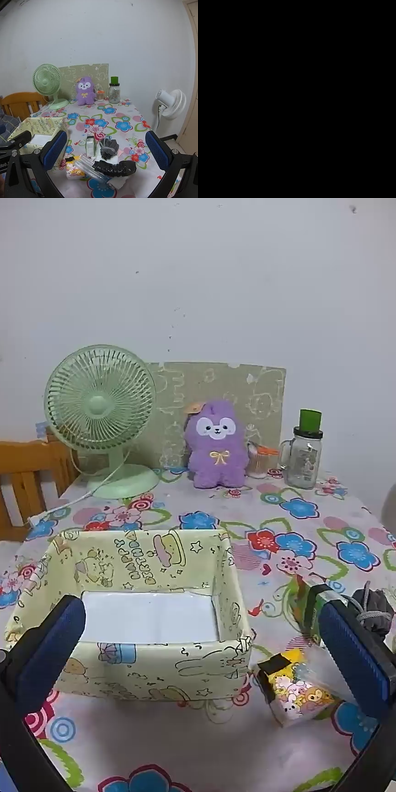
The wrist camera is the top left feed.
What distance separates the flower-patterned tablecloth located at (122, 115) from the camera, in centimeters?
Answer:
50.0 cm.
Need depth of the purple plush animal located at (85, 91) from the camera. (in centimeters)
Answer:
It's 66.0 cm away.
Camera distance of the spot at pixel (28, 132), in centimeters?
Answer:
Depth: 11.7 cm.
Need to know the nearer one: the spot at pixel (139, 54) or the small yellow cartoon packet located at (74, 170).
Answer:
It looks like the small yellow cartoon packet located at (74, 170) is nearer.
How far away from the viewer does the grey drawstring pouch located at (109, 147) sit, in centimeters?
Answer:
24.0 cm from the camera.
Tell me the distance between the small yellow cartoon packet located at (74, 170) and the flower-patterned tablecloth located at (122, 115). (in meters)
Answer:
Best guess: 0.380 m.
